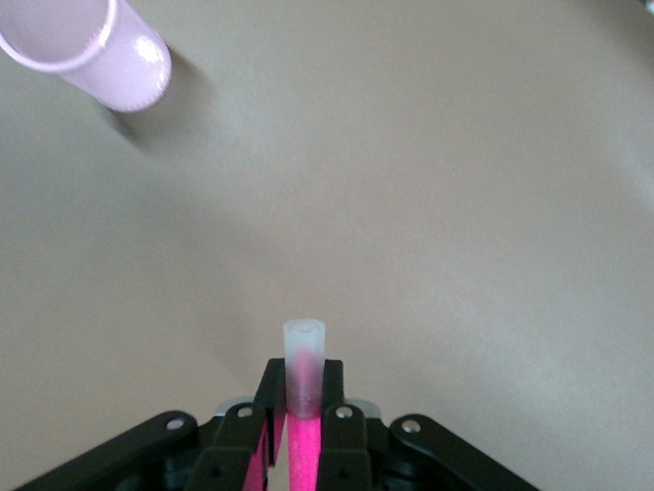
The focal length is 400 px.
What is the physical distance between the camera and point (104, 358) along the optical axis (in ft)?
1.22

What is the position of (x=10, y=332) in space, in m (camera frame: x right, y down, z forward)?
(-0.302, 0.079, 0.372)

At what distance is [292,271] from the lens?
0.36 meters

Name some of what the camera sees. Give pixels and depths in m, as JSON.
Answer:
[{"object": "pink cup", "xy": [101, 60], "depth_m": 0.276}]

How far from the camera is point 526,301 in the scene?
14.16 inches

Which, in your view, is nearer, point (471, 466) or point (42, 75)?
point (471, 466)

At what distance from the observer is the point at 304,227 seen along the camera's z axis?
361mm

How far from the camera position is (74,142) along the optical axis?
363 millimetres

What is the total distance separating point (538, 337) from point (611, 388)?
83 mm

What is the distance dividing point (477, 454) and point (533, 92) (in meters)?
0.35

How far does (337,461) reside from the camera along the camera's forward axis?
3.52 inches

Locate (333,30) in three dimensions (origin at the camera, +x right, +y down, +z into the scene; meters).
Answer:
(0.003, -0.197, 0.354)

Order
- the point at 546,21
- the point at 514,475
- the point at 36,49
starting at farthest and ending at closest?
the point at 546,21 → the point at 36,49 → the point at 514,475

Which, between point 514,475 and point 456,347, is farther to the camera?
point 456,347

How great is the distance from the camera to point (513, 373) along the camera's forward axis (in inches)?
14.29

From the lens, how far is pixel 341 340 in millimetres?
365

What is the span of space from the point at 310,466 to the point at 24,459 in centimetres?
38.2

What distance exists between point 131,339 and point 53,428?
0.379 feet
